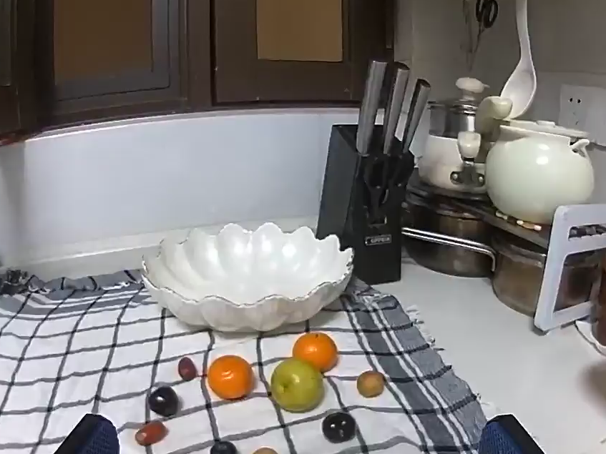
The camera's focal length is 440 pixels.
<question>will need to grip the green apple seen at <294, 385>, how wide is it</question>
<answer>Measured across, the green apple seen at <294, 385> comes to 4.9 cm.</answer>
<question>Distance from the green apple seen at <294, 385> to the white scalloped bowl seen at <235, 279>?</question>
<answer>Going straight from the white scalloped bowl seen at <235, 279> to the green apple seen at <294, 385> covers 31.0 cm.</answer>
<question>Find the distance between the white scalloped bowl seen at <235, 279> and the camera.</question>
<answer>The white scalloped bowl seen at <235, 279> lies at roughly 66.1 cm from the camera.</answer>
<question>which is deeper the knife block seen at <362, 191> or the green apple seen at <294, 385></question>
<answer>From the camera's viewpoint, the farther of the knife block seen at <362, 191> and the green apple seen at <294, 385> is the knife block.</answer>
